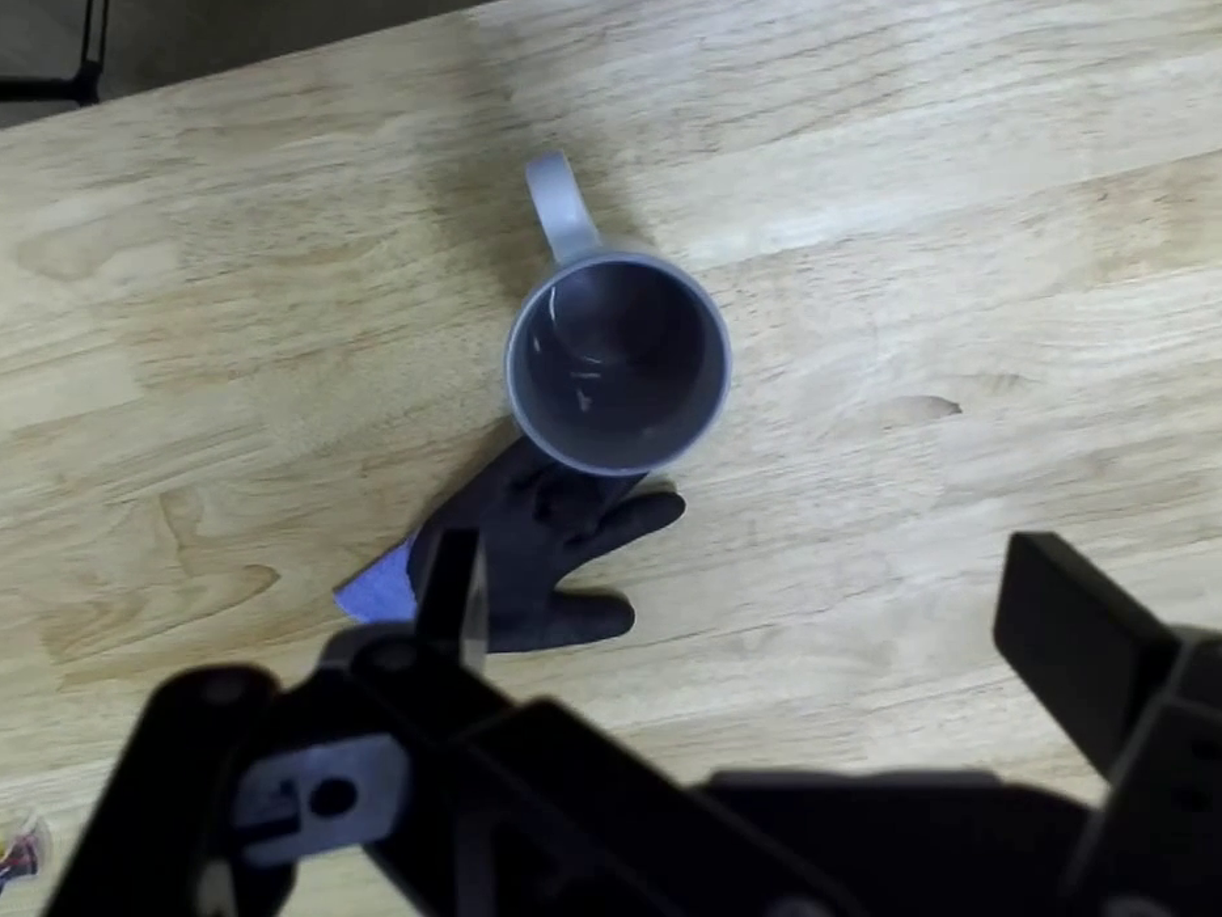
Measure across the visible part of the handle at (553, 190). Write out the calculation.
True span ≈ 4.0 cm
Edge pixels: (539, 155), (581, 256)
Span in pixels = √((581 − 539)² + (256 − 155)²) = 109 px
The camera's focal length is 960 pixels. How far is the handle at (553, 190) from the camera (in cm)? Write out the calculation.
Distance = focal length × true span / span in pixels = 960 × 4.0 / 109 = 35.2 cm
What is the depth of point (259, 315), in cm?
47.8
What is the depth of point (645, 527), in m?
0.499
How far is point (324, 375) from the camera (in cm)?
48.8
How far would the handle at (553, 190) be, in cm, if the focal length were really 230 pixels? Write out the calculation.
Distance = focal length × true span / span in pixels = 230 × 4.0 / 109 = 8.4 cm
